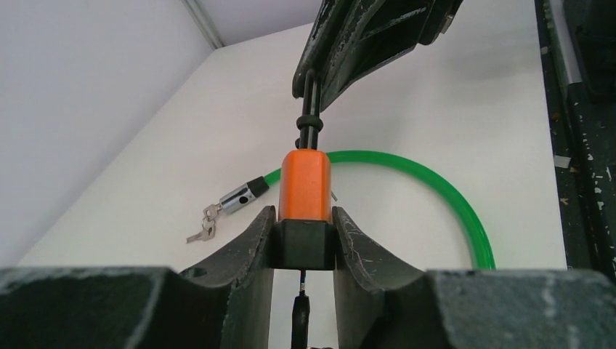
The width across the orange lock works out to 0.7 inches.
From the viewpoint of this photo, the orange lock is 4.4 inches away.
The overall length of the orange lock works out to 1.0 inches.
